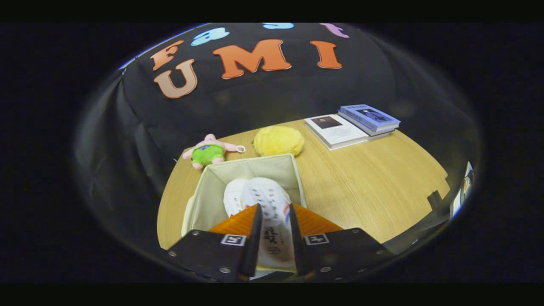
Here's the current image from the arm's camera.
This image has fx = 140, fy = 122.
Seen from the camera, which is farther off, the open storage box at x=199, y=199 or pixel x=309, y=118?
Pixel x=309, y=118

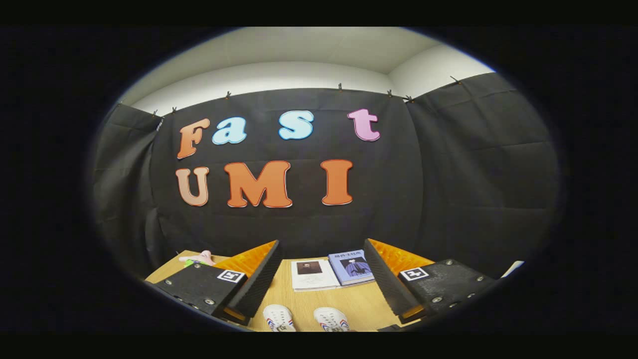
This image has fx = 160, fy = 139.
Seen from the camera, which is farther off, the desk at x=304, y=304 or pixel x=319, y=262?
Pixel x=319, y=262

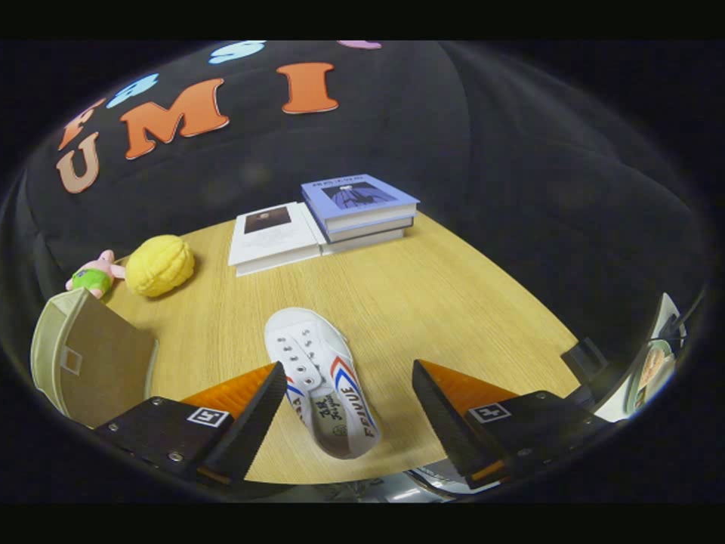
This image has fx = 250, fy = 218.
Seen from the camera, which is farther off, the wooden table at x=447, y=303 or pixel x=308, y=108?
Pixel x=308, y=108

